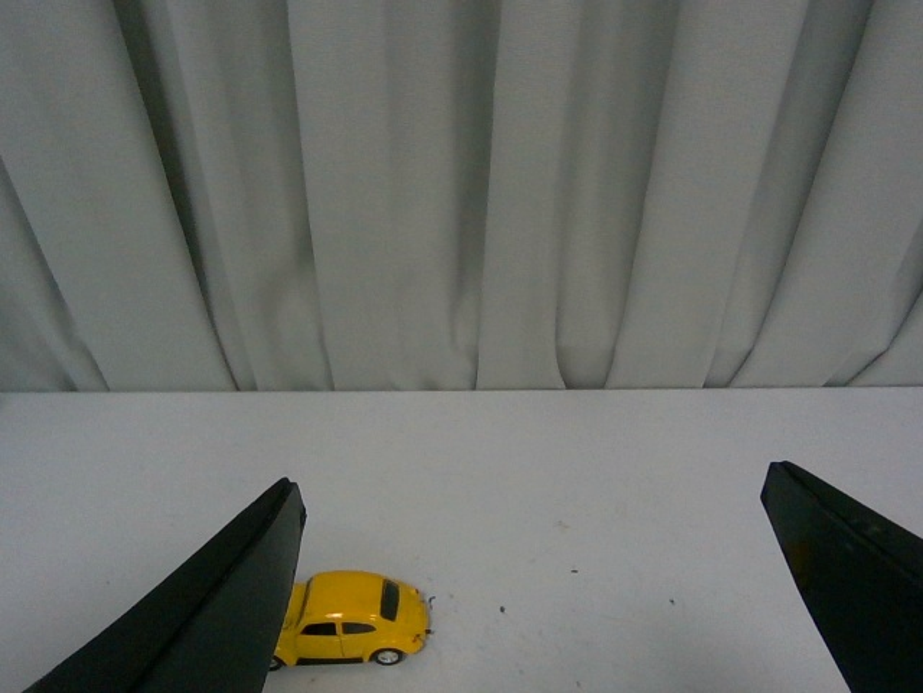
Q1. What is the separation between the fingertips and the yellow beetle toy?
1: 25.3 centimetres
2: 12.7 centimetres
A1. 1

